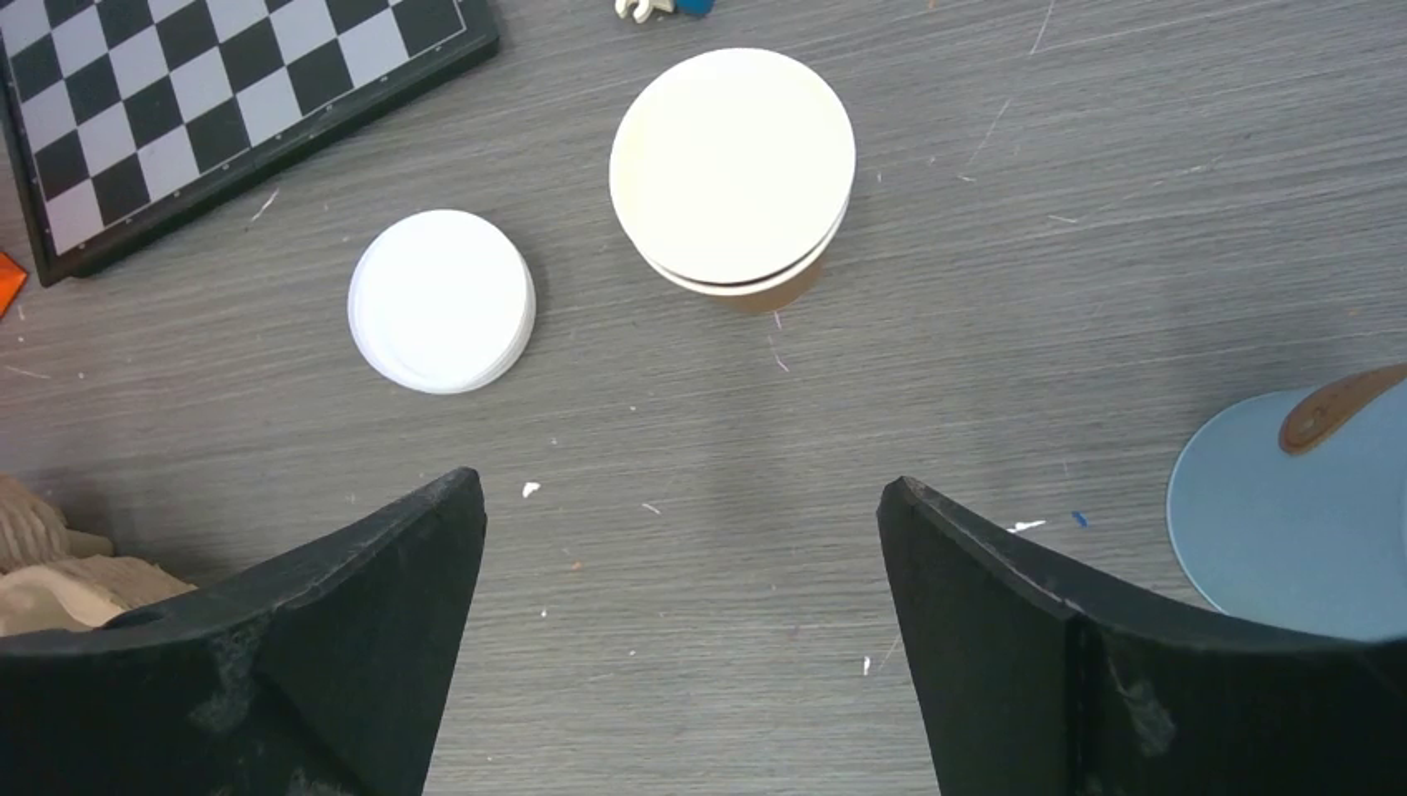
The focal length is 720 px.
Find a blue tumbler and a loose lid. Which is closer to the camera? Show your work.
Blue tumbler: pixel (1261, 531), depth ≈ 24.0 cm
Loose lid: pixel (442, 300), depth ≈ 36.4 cm
Depths: 24.0 < 36.4
Closer to the camera: blue tumbler
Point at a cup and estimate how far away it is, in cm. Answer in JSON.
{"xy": [734, 166], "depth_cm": 25.5}
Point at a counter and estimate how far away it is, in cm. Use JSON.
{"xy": [996, 332], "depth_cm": 33.2}
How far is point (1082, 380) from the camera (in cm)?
32.2
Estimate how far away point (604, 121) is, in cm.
38.4
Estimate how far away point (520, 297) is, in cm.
35.3
